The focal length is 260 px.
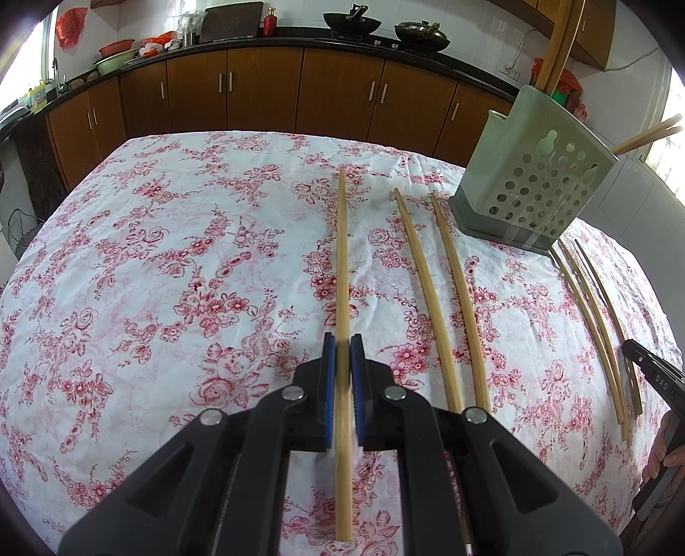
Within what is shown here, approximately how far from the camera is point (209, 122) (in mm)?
1080

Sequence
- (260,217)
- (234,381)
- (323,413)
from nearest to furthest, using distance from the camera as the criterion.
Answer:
(323,413) < (234,381) < (260,217)

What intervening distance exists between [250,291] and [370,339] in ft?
0.226

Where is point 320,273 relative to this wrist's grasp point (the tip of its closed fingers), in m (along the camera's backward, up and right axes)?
(-0.024, 0.038, -0.012)

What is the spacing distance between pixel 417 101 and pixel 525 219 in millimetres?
1171

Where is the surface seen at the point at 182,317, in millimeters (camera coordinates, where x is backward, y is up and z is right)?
(-120, -20, -84)

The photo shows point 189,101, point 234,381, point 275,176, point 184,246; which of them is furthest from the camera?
point 189,101

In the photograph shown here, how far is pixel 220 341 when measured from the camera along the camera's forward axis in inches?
4.62

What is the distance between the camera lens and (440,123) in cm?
109.8

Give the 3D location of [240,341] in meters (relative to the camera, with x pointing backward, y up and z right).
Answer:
(-0.120, -0.030, -0.049)

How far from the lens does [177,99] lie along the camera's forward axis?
36.95 inches

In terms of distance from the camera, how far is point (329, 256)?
0.164m

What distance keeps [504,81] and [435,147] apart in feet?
3.139

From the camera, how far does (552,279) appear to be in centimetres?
19.7

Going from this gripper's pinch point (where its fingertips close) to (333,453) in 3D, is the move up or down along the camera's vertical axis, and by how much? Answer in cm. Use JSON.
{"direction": "down", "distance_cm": 4.0}

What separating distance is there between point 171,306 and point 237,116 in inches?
52.92

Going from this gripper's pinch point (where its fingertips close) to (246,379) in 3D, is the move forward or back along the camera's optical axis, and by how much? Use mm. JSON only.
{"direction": "back", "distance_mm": 22}

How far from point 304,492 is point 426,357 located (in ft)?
0.297

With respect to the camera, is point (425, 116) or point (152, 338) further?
point (425, 116)

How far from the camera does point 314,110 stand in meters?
1.085

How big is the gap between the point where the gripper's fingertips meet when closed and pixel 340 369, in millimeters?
16

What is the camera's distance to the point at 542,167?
14.6 centimetres

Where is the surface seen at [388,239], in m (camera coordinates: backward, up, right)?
(-0.184, 0.029, 0.034)

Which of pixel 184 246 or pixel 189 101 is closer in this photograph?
pixel 184 246

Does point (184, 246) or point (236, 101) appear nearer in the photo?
point (184, 246)

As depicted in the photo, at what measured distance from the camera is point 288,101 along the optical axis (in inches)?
40.78

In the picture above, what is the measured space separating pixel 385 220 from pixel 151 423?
200 mm
